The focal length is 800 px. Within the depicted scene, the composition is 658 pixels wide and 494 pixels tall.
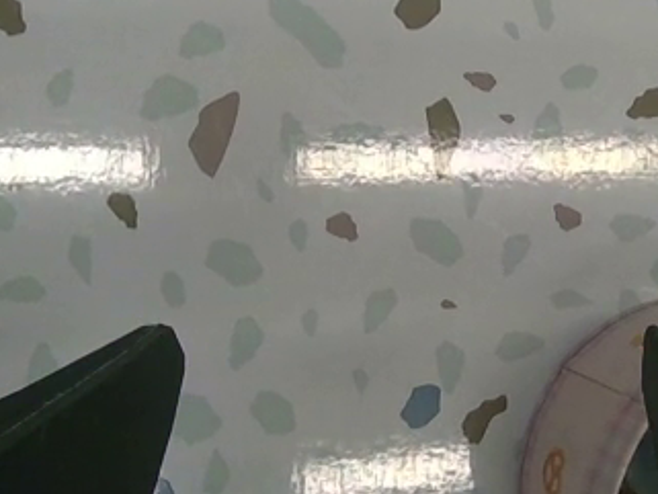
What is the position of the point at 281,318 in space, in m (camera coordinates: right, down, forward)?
(-0.014, 0.023, 0.263)

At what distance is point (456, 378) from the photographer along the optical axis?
0.881 feet

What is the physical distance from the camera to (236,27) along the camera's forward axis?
25.8 cm

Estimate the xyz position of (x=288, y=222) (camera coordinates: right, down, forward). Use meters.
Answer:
(-0.012, -0.008, 0.262)

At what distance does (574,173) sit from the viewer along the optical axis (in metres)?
0.27

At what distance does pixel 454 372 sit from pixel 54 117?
0.490ft

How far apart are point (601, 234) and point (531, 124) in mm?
46

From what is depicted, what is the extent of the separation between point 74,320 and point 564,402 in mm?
156

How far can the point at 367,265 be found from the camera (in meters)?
0.27

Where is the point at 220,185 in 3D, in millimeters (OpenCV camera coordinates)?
(-33, -20, 260)

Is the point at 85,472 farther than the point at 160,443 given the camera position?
No

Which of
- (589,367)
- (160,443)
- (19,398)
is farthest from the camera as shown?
(589,367)

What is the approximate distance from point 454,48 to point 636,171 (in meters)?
0.08

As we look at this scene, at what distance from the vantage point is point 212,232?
0.26 m

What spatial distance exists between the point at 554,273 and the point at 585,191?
31 millimetres

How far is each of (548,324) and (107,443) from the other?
0.18 meters

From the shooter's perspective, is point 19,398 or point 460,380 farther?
point 460,380

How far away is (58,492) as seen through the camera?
0.11 m

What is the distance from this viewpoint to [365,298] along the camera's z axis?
26.5 cm

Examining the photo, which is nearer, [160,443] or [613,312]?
[160,443]

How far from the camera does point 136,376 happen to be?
0.13 meters

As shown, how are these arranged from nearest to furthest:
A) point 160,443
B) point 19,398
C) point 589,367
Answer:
point 19,398 < point 160,443 < point 589,367

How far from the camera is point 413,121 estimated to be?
0.26 metres
